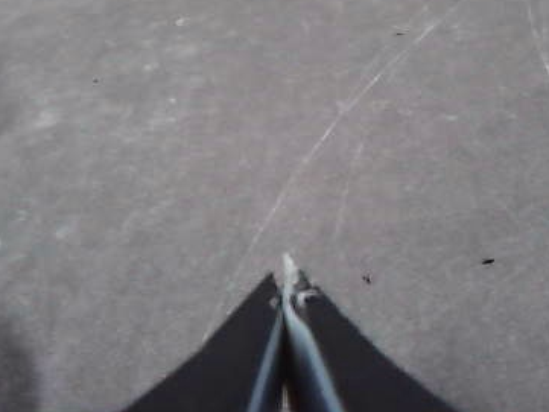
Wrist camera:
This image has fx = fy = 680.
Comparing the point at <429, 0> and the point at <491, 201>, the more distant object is the point at <429, 0>.
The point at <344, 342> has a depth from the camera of 4.0 inches.
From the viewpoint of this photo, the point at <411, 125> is 15.4 inches away.
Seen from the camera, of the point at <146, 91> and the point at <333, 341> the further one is the point at <146, 91>.
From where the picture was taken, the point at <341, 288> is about 11.8 inches away.
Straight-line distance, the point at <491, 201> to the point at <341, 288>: 3.5 inches.
